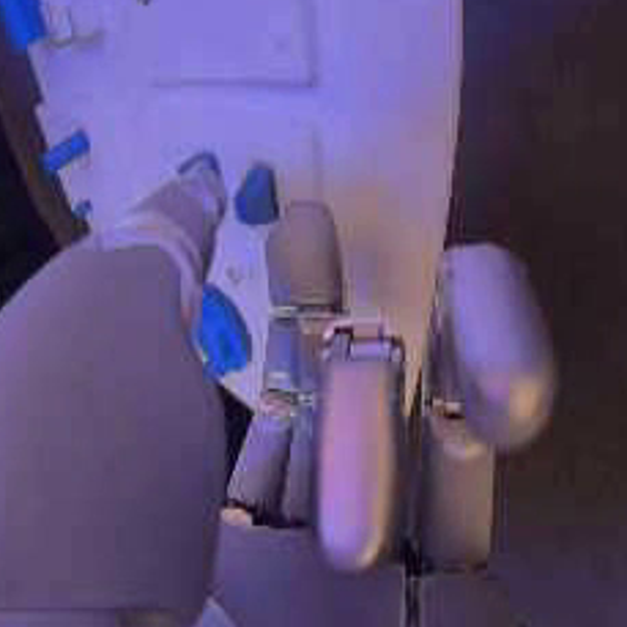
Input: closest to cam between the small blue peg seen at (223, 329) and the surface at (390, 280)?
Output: surface at (390, 280)
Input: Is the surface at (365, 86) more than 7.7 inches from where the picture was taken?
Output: Nope.
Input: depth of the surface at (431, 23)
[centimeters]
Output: 10.2
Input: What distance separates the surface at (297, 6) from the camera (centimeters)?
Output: 11.5
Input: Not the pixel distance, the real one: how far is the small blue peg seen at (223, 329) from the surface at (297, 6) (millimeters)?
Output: 176
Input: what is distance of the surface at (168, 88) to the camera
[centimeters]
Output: 17.2
